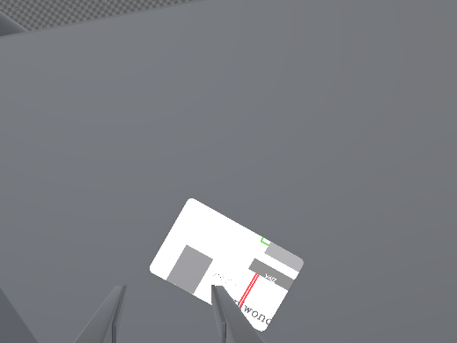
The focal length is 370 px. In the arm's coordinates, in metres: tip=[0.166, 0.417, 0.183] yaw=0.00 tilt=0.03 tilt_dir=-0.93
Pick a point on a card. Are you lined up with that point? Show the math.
Card: pixel (226, 262)
Going straight down, the gripper lands at: (166, 217)
Offset right in the picture ≈ 0.038 m
Offset up in the picture ≈ -0.029 m
Picture right, in the arm's axes = (cos(yaw), sin(yaw)) = (cos(0.00), sin(0.00)) = (1.000, 0.000)
Picture up, in the arm's axes = (-sin(yaw), cos(yaw)) = (0.000, 1.000)
Move = offset right × picture right + offset up × picture up = 0.038 × (1.000, 0.000) + (-0.029) × (0.000, 1.000) = (0.038, -0.029) m
New position = tip + move = (0.166, 0.417) + (0.038, -0.029) = (0.204, 0.388) m
Distance to move = √(0.038² + (-0.029)²) = 0.048 m
Lined up (within 0.02 m)? 0.048 ≥ 0.02, so no
